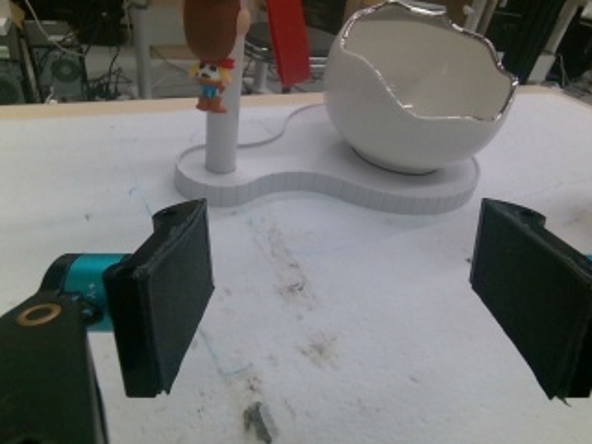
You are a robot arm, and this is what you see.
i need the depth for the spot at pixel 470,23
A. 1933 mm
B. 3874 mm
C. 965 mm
A. 1933 mm
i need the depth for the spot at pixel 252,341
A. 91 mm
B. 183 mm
B. 183 mm
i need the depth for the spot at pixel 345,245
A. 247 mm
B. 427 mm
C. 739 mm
A. 247 mm
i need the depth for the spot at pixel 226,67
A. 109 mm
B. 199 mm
B. 199 mm
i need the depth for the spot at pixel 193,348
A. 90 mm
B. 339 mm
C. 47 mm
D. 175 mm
D. 175 mm
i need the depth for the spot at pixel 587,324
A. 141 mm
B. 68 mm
B. 68 mm
